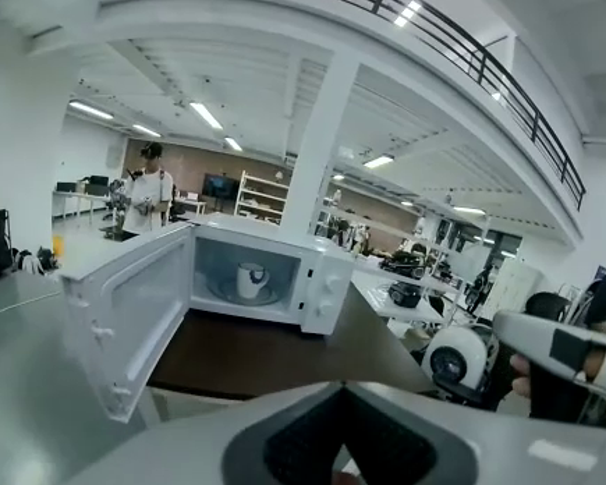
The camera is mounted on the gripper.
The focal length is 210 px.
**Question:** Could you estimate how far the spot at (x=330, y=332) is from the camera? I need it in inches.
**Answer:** It's about 21.8 in away.

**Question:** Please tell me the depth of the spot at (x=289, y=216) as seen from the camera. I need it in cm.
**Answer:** That's 155.2 cm.

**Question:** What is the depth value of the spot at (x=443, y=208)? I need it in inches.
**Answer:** I'd say 71.0 in.

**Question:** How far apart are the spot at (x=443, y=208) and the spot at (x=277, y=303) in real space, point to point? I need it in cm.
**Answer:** roughly 194.9 cm

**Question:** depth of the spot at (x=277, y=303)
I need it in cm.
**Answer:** 61.8 cm or so.

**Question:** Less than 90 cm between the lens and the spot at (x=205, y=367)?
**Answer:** Yes.

